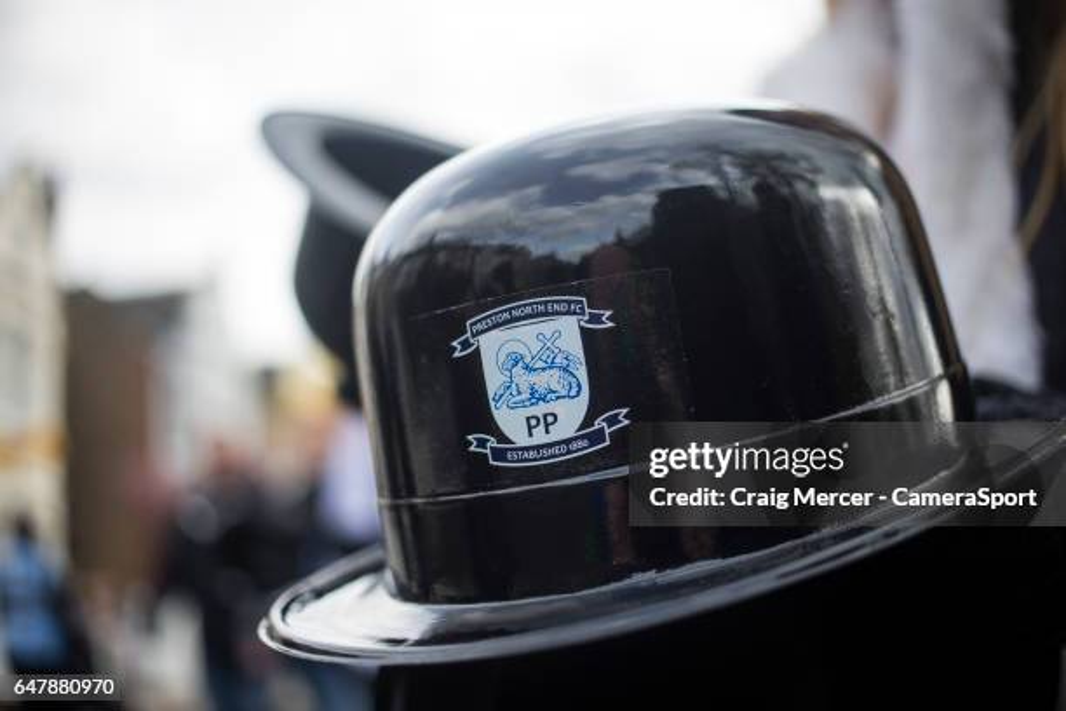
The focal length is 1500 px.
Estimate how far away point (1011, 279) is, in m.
0.68
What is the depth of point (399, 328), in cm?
53.2
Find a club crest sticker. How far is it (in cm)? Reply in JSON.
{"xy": [539, 380], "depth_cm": 50.7}
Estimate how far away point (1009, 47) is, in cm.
67.2
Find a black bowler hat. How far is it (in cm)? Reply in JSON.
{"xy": [344, 209], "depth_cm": 66.3}
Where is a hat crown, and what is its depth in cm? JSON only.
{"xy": [627, 328], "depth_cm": 50.0}
